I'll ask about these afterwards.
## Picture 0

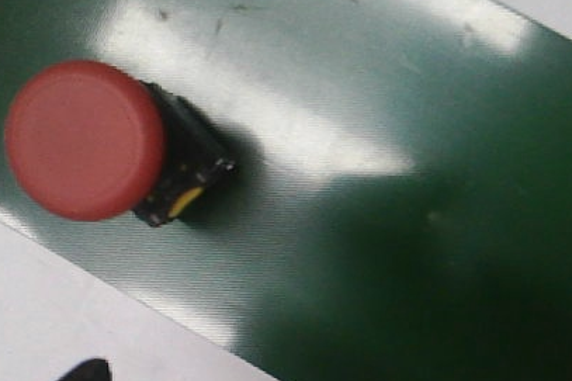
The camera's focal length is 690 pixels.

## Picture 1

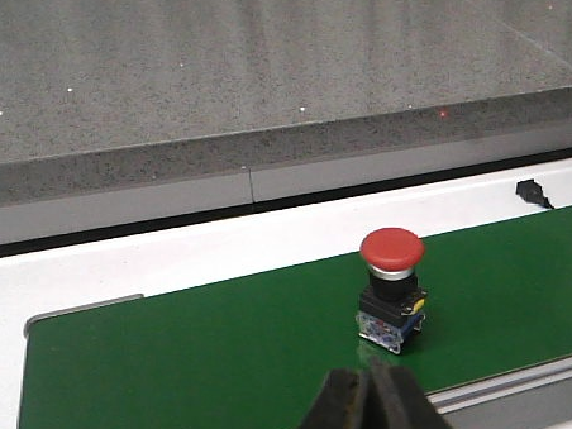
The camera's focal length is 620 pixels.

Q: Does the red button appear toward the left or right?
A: right
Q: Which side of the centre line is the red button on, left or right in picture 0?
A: left
